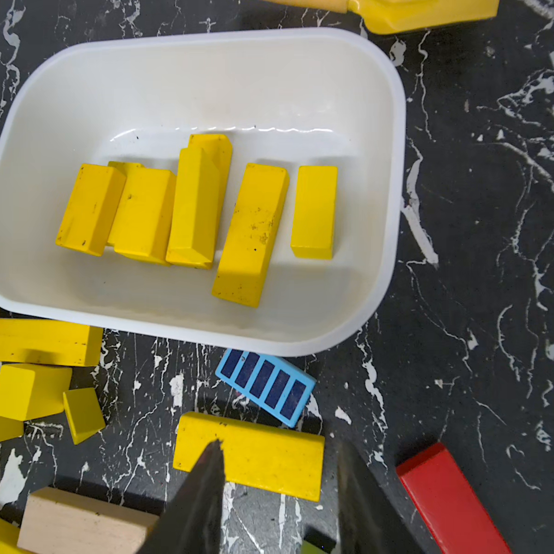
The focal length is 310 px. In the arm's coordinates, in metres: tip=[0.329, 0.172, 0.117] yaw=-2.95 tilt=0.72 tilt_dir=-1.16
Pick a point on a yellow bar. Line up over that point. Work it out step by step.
Yellow bar: pixel (264, 460)
Going straight down, the gripper lands at: (314, 408)
Error right in the picture ≈ -0.028 m
Error up in the picture ≈ -0.026 m
Picture right, in the arm's axes = (cos(yaw), sin(yaw)) = (cos(-2.95), sin(-2.95)) = (-0.982, -0.190)
Picture up, in the arm's axes = (-sin(yaw), cos(yaw)) = (0.190, -0.982)
Move = error right · picture right + error up · picture up = -0.028 · (-0.982, -0.190) + (-0.026) · (0.190, -0.982) = (0.023, 0.031) m
New position = tip + move = (0.329, 0.172) + (0.023, 0.031) = (0.352, 0.203) m
Distance to move = √(0.023² + 0.031²) = 0.039 m
Already lined up (within 0.02 m)? 0.039 ≥ 0.02, so no
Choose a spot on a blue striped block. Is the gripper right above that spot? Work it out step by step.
Blue striped block: pixel (266, 387)
Going straight down, the gripper lands at: (314, 408)
Error right in the picture ≈ -0.027 m
Error up in the picture ≈ 0.011 m
Picture right, in the arm's axes = (cos(yaw), sin(yaw)) = (cos(-2.95), sin(-2.95)) = (-0.982, -0.190)
Picture up, in the arm's axes = (-sin(yaw), cos(yaw)) = (0.190, -0.982)
Move = error right · picture right + error up · picture up = -0.027 · (-0.982, -0.190) + 0.011 · (0.190, -0.982) = (0.029, -0.006) m
New position = tip + move = (0.329, 0.172) + (0.029, -0.006) = (0.358, 0.166) m
Distance to move = √(0.029² + (-0.006)²) = 0.030 m
Lined up (within 0.02 m)? 0.030 ≥ 0.02, so no
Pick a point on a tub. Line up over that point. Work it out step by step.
Tub: pixel (162, 75)
Going straight down, the gripper lands at: (314, 408)
Error right in the picture ≈ -0.092 m
Error up in the picture ≈ 0.198 m
Picture right, in the arm's axes = (cos(yaw), sin(yaw)) = (cos(-2.95), sin(-2.95)) = (-0.982, -0.190)
Picture up, in the arm's axes = (-sin(yaw), cos(yaw)) = (0.190, -0.982)
Move = error right · picture right + error up · picture up = -0.092 · (-0.982, -0.190) + 0.198 · (0.190, -0.982) = (0.128, -0.177) m
New position = tip + move = (0.329, 0.172) + (0.128, -0.177) = (0.457, -0.005) m
Distance to move = √(0.128² + (-0.177)²) = 0.218 m
Already lined up (within 0.02 m)? 0.218 ≥ 0.02, so no
